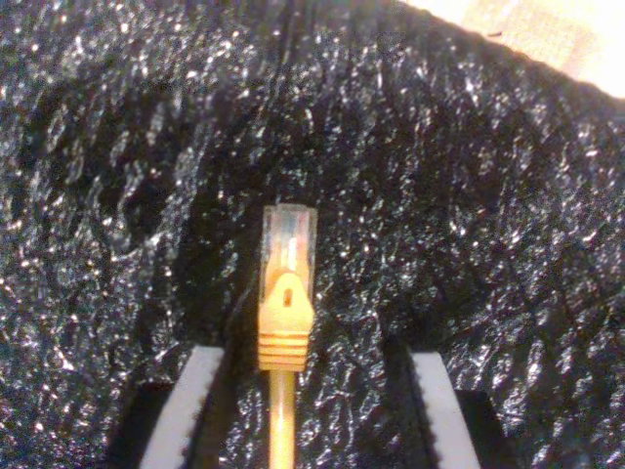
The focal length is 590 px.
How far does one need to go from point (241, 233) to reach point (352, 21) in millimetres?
53

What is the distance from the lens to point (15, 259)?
0.14 metres

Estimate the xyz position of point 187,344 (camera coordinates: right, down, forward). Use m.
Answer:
(-0.033, 0.028, 0.147)

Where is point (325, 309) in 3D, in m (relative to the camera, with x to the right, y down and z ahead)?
(0.001, 0.019, 0.148)

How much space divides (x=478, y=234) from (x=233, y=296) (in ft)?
0.20

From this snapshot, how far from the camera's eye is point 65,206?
13.2 centimetres

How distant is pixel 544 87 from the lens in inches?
5.48

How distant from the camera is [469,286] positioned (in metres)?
0.15

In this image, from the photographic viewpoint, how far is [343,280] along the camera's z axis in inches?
5.73

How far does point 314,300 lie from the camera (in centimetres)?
14.7

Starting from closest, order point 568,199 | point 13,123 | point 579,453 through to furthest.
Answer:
point 13,123
point 568,199
point 579,453

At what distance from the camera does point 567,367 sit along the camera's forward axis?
161mm

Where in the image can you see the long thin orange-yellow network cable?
(282,410)

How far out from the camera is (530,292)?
15.2 cm

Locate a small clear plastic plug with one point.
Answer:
[288,240]

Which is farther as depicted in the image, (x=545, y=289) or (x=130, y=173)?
(x=545, y=289)

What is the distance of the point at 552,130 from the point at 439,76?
30 mm

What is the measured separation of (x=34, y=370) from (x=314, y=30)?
0.342ft

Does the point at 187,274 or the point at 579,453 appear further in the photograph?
the point at 579,453
